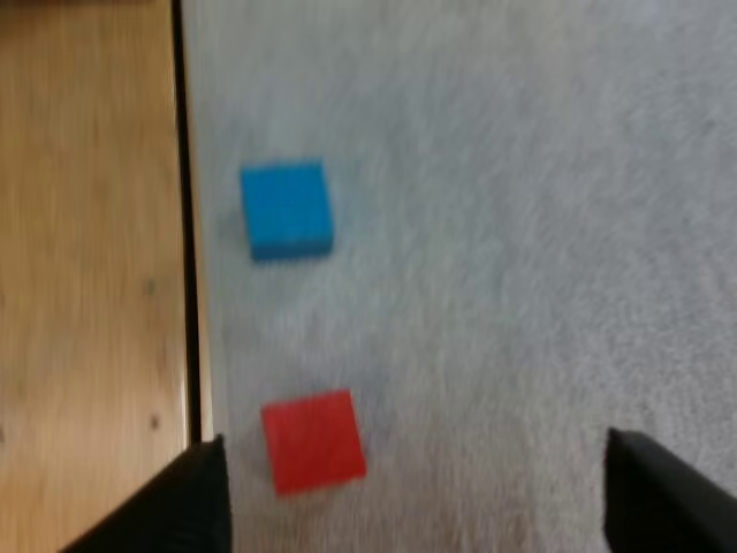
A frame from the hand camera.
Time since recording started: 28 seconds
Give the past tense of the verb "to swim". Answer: Swam
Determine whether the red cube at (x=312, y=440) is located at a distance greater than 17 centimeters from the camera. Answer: Yes.
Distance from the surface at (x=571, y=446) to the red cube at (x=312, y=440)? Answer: That's roughly 13.6 centimeters.
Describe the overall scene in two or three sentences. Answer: Two small blocks, one blue and one red, rest on a grey surface. A strip of wood runs along the left side, separated from the grey area by a dark gap. Dark, blurry gripper fingers poke in at the bottom corners.
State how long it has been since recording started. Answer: It has been 28 seconds since recording started.
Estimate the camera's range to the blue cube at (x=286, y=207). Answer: Estimated at 32.6 centimeters.
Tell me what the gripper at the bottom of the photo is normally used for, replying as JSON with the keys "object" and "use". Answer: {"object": "gripper", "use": "grasping and moving objects"}
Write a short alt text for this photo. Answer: Two colored blocks on a grey surface
